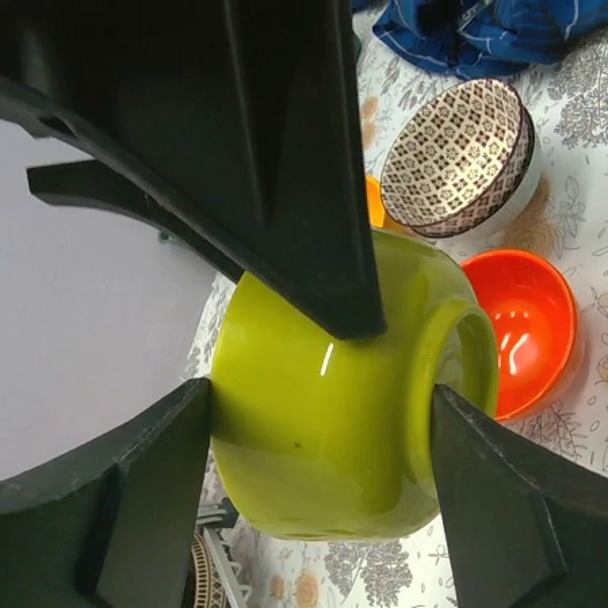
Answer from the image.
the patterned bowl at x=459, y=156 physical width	4.4 inches.
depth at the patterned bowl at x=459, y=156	16.4 inches.
